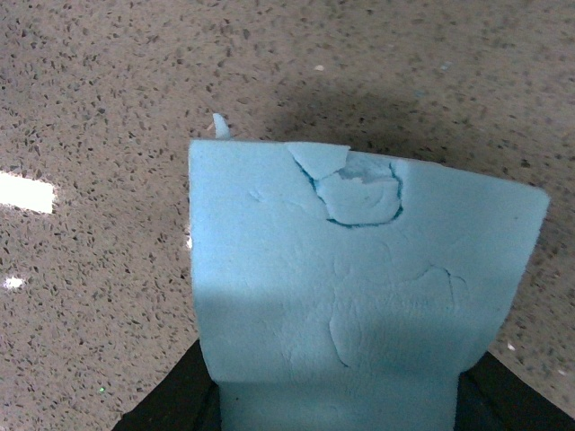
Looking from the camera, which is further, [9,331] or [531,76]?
[9,331]

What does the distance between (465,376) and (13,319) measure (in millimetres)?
183

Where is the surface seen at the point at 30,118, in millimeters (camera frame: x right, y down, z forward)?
(-103, -40, 142)

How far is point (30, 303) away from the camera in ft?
0.517

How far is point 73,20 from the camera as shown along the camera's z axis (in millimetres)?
133

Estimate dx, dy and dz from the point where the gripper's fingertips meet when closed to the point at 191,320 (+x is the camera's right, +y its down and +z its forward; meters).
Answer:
(-0.048, 0.020, 0.050)

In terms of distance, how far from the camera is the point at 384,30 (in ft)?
0.400

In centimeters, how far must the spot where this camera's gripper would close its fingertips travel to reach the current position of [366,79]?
7.9

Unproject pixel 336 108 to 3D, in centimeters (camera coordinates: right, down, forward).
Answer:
(1.7, -4.0, 12.8)

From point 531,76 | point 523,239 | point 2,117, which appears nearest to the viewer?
point 523,239

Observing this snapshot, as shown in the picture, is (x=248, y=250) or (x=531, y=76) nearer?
(x=248, y=250)

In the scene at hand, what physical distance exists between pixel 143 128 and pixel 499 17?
0.432 feet

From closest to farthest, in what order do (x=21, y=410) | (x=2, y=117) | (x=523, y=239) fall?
(x=523, y=239) < (x=2, y=117) < (x=21, y=410)

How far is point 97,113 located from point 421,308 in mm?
136

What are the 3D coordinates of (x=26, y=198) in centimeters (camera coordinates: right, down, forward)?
(-10.9, -0.9, 14.8)

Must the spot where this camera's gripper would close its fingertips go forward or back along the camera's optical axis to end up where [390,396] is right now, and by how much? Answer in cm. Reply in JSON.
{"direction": "back", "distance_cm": 3.4}

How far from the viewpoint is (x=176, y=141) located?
13.7 cm

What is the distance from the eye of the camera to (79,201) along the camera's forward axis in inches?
5.75

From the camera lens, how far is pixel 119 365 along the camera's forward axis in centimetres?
15.9

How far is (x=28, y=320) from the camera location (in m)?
0.159

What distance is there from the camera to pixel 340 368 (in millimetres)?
65

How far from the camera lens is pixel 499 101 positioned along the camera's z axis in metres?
0.122

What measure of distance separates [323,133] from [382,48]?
0.114ft

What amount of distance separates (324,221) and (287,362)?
0.088 ft

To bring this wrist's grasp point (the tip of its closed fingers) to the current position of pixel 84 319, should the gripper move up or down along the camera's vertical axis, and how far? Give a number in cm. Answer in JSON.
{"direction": "down", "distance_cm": 2.1}

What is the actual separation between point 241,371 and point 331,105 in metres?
0.096

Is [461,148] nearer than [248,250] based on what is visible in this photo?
No
